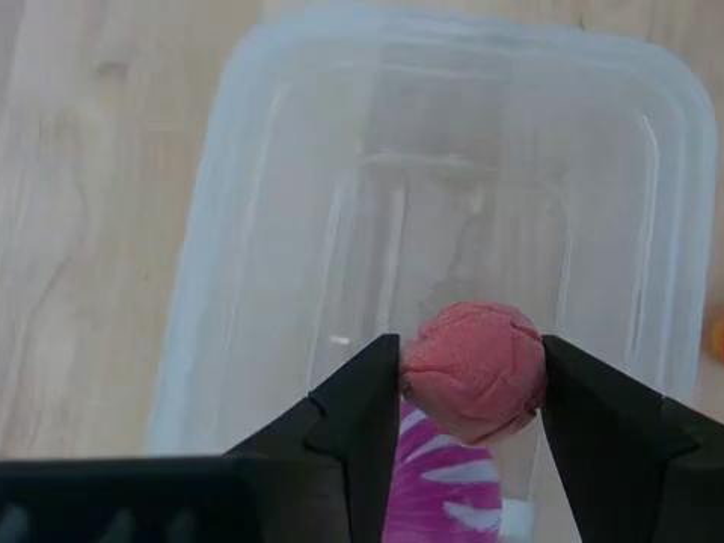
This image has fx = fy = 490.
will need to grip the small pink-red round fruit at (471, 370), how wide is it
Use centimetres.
2.7 centimetres
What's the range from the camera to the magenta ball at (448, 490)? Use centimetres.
11.5 centimetres
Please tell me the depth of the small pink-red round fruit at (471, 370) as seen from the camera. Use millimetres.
89 millimetres
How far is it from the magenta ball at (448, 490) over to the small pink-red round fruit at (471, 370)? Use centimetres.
4.2 centimetres
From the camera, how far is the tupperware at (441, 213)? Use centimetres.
16.9 centimetres
